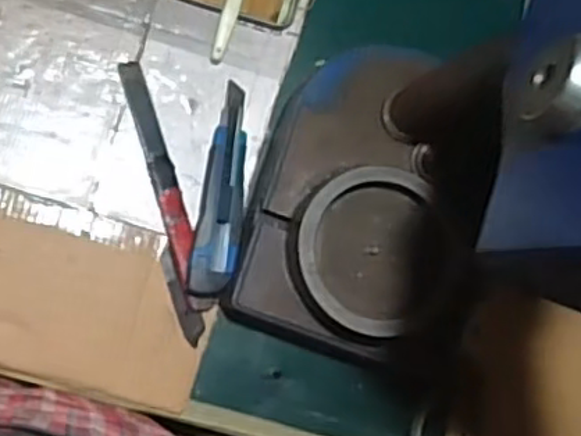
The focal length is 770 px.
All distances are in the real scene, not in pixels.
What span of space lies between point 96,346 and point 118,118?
0.19m

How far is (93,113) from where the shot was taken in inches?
24.69

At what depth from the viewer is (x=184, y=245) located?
0.63 metres

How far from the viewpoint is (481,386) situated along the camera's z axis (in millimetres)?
695

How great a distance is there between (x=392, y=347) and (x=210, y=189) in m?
0.20

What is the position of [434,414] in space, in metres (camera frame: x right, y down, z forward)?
(0.113, 0.161, 0.685)

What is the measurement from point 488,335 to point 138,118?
341 millimetres

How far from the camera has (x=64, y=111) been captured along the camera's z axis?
619 mm

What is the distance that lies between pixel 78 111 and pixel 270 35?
0.18 metres

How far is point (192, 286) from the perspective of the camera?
61.7 centimetres

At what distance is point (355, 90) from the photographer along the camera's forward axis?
0.65m

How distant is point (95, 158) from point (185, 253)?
0.355 ft

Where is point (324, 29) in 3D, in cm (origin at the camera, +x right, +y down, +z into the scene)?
(2.8, -16.7, 69.5)

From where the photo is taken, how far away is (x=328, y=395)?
673 mm

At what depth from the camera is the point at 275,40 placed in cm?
68.3

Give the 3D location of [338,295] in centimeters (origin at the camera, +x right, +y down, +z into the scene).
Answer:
(3.3, 5.8, 61.0)

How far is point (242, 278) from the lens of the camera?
24.40 inches

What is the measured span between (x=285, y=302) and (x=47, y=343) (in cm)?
19.3

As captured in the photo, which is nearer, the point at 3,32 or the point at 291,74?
the point at 3,32
